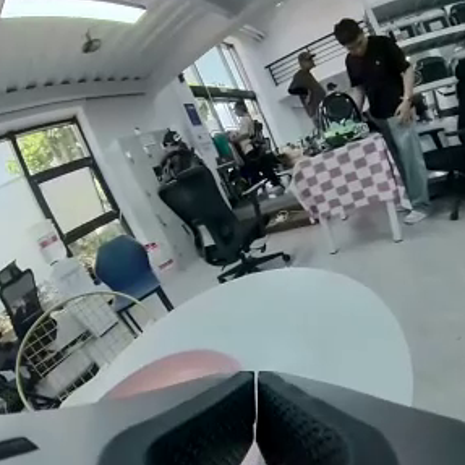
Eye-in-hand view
What's the real length of the cloth at <357, 175>, longest dimension?

around 67cm

i need the depth for the cloth at <357, 175>

around 148cm

